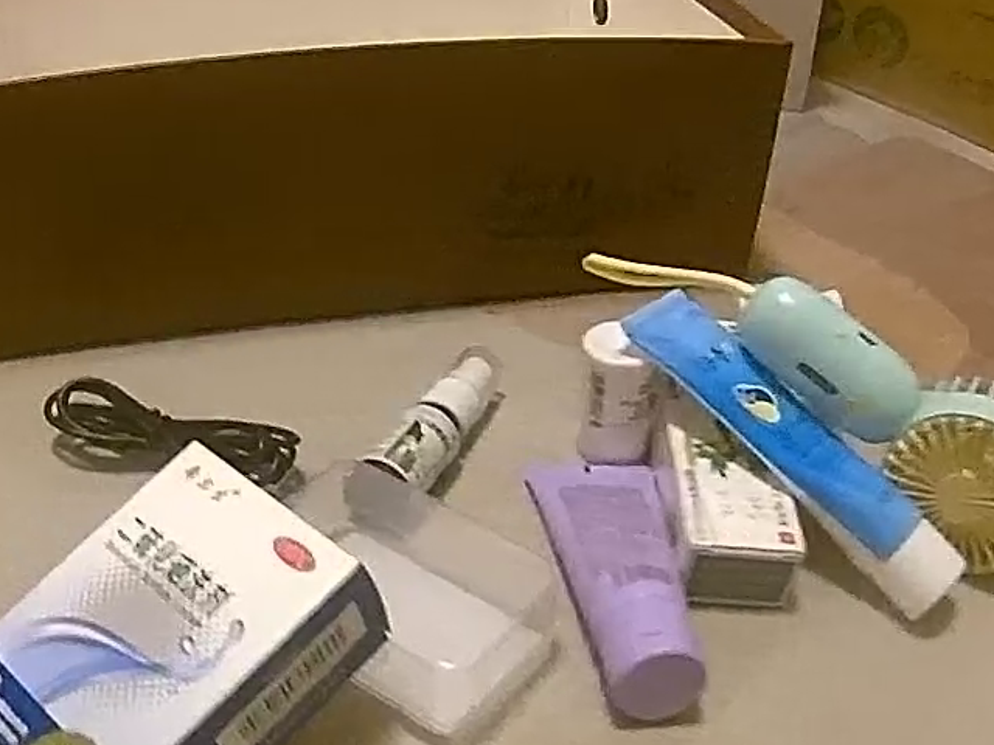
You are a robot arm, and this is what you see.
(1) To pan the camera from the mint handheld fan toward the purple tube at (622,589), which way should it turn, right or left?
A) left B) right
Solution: A
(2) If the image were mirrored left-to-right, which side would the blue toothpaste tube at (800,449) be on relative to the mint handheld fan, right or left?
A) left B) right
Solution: B
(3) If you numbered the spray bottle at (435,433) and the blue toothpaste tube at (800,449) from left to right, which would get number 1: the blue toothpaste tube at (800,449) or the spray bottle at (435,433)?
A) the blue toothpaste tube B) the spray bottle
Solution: B
